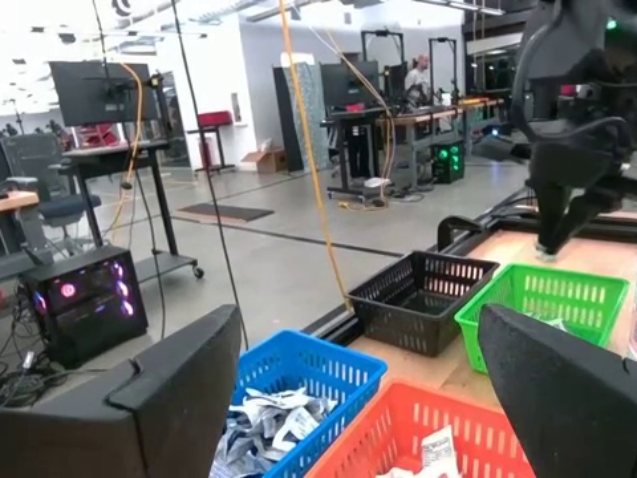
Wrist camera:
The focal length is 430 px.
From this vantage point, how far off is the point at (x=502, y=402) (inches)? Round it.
I'd estimate 4 in.
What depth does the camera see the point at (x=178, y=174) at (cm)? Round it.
Roughly 550 cm.
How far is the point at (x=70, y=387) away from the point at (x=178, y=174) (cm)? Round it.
It comes to 413 cm.
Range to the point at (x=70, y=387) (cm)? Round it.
Its depth is about 170 cm.
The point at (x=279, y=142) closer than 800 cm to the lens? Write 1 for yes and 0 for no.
1
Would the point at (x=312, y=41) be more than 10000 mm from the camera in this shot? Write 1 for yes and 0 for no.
0
